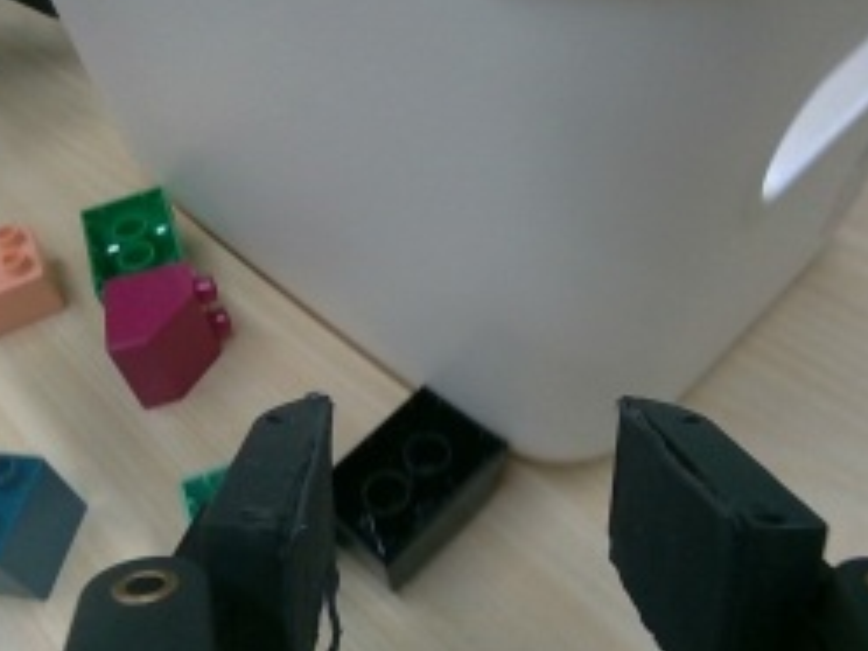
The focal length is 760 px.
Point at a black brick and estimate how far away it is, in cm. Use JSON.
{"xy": [421, 481], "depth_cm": 20.6}
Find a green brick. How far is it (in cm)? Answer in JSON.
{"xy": [131, 236], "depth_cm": 27.2}
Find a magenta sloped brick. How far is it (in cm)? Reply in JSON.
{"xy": [162, 334], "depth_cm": 23.5}
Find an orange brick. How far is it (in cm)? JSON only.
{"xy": [1, 281], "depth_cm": 26.9}
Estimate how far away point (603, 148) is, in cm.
12.2
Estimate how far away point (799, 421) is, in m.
0.228
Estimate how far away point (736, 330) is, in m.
0.222
